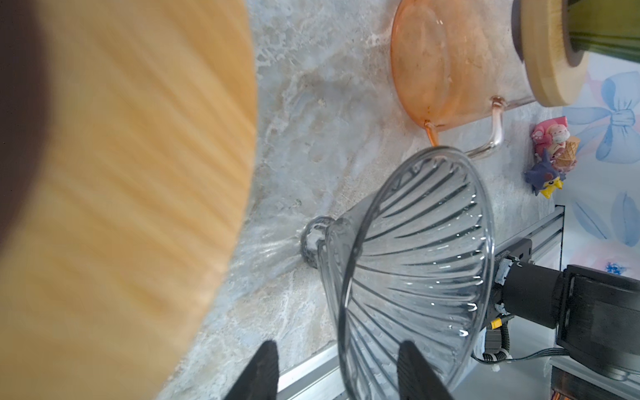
[request] depth of the spot at pixel (370, 74)
Measure in cm. Tell me briefly.
[reply] About 19.3 cm.
[request] Range to the spot at pixel (303, 47) (cm)? Tell me briefly.
[reply] 16.2 cm or so.
[request] Give the 3D distance separating the spot at pixel (390, 118) and the spot at pixel (542, 163). Measure in cm. Tell me briefly.
[reply] Estimated: 30.9 cm.
